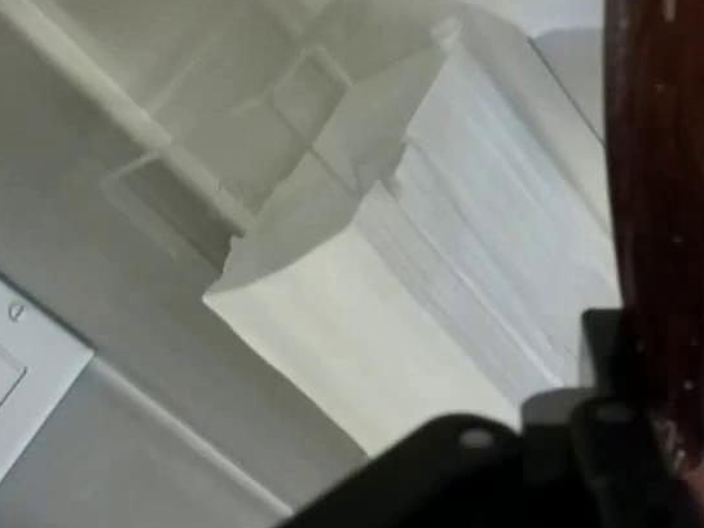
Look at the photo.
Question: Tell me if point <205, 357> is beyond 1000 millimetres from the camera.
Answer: No

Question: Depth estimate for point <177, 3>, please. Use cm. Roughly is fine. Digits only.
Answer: 47

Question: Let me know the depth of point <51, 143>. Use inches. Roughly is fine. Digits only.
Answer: 17

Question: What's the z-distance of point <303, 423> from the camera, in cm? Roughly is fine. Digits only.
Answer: 48

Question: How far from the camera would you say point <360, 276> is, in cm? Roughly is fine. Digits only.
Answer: 36

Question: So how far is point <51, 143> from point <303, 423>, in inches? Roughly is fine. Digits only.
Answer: 7

